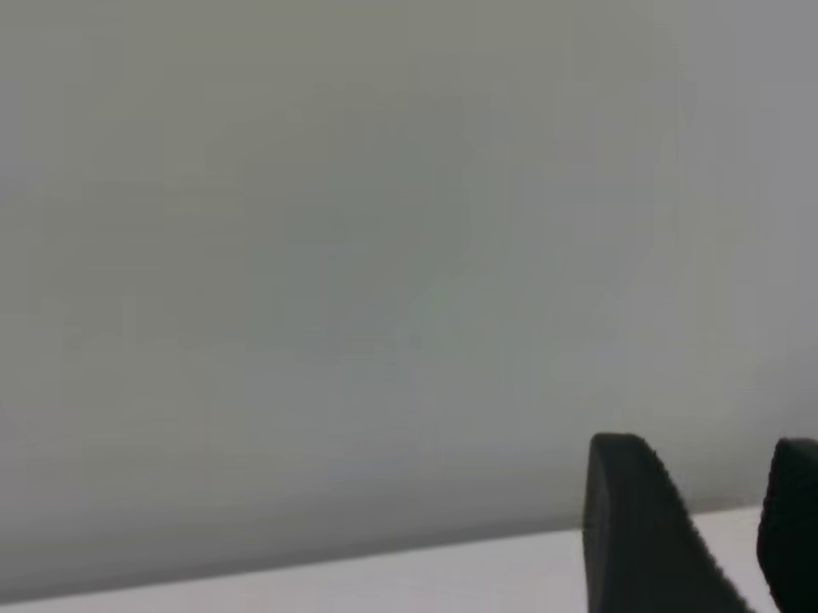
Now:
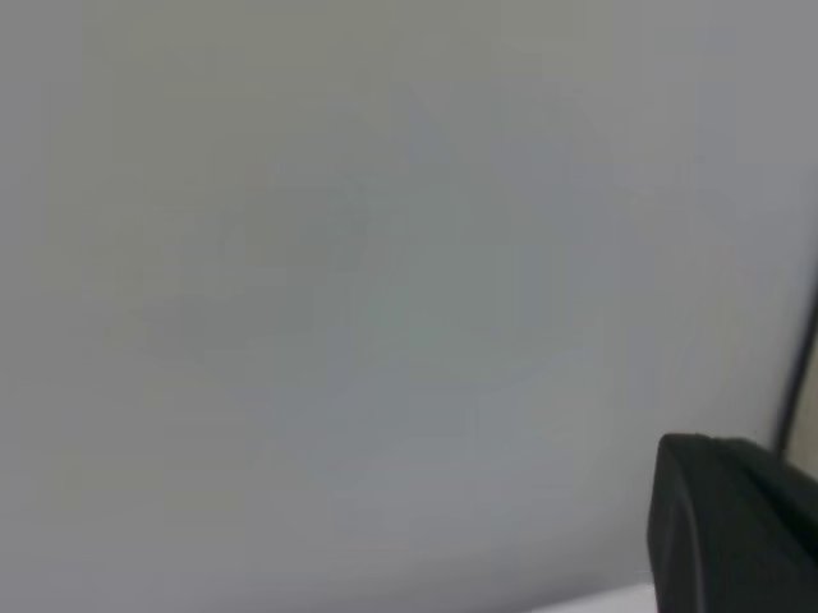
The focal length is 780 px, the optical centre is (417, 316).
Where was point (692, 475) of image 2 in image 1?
on the gripper
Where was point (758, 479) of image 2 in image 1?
on the gripper
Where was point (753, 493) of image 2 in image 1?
on the gripper
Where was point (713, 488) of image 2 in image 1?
on the gripper
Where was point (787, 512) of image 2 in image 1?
on the gripper
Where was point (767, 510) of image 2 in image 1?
on the gripper
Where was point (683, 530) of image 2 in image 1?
on the gripper
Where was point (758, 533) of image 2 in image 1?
on the gripper
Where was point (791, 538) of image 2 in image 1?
on the gripper
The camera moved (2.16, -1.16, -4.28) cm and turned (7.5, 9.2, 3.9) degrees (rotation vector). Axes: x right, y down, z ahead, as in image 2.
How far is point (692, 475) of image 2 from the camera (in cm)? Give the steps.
Match in image 1: it moves with the camera, so can't triangulate
Depth ≈ 11.1 cm
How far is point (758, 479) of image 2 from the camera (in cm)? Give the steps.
Match in image 1: it moves with the camera, so can't triangulate
Depth ≈ 10.8 cm
